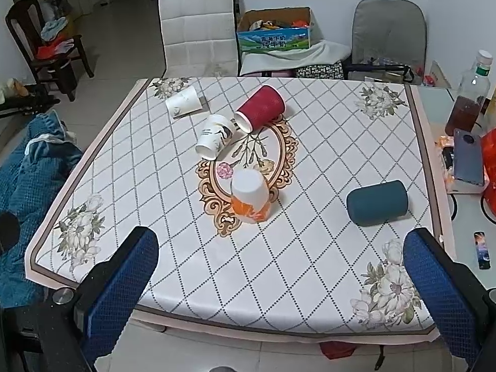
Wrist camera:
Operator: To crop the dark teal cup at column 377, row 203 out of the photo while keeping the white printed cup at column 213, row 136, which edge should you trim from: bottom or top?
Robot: bottom
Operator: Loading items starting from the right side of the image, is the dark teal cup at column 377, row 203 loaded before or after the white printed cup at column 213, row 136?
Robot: before
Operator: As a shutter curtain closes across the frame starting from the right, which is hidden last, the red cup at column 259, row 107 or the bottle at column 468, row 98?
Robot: the red cup
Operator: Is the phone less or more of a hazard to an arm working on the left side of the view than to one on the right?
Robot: less
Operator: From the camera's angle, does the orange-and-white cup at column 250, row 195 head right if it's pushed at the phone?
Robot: yes
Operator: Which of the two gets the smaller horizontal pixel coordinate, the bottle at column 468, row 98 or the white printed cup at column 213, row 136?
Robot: the white printed cup
